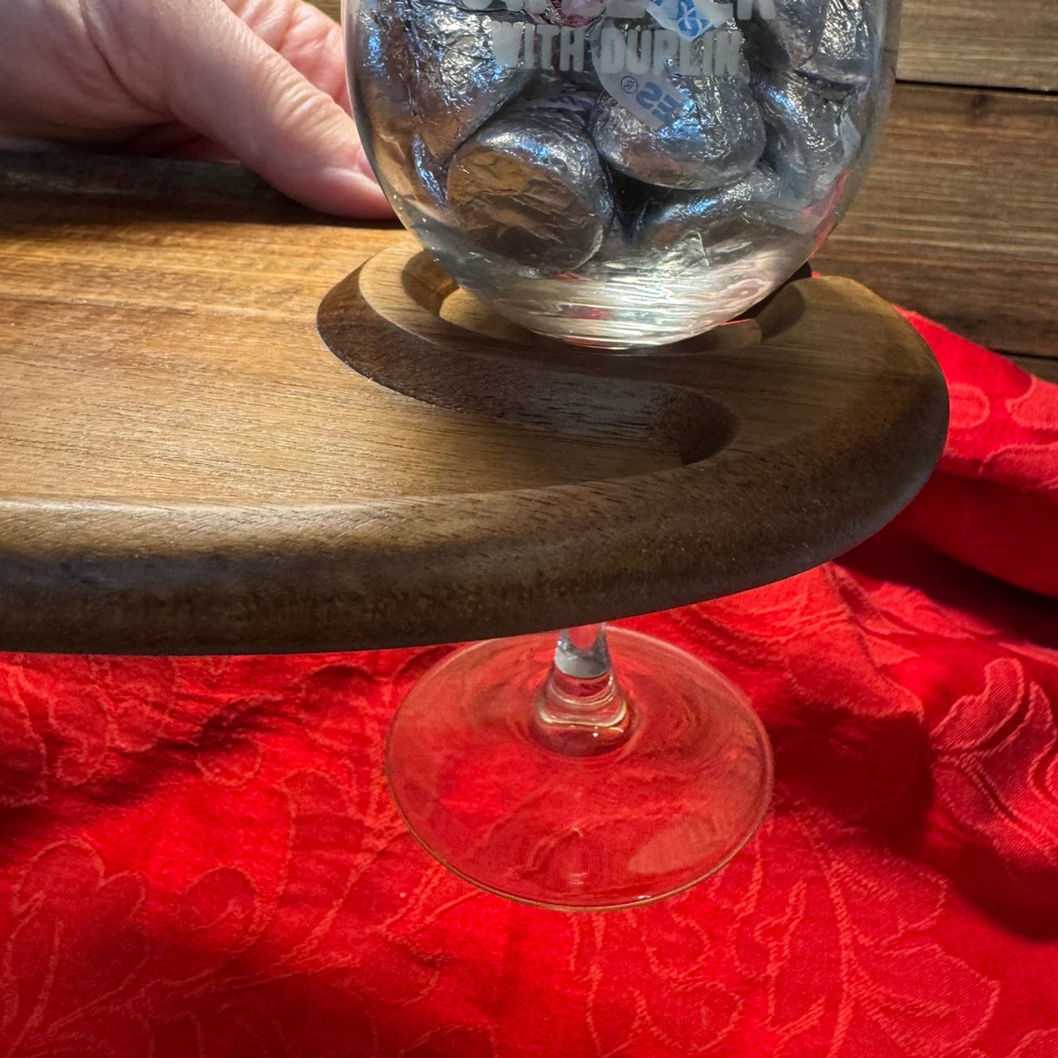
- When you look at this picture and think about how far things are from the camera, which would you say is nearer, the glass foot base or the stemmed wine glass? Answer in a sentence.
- Weighing the glass foot base against the stemmed wine glass for camera distance, the nearer is the stemmed wine glass.
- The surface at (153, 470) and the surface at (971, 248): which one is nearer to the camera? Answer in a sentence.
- Measured from the camera, the closer of the surface at (153, 470) and the surface at (971, 248) is the surface at (153, 470).
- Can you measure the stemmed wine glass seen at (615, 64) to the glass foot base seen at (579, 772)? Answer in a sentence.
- The glass foot base seen at (579, 772) lies at a distance from the stemmed wine glass seen at (615, 64) of about 0.132 m.
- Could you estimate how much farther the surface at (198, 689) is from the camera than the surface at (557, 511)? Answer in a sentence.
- Subtracting the depth of the surface at (557, 511) from that of the surface at (198, 689) gives 0.108 m.
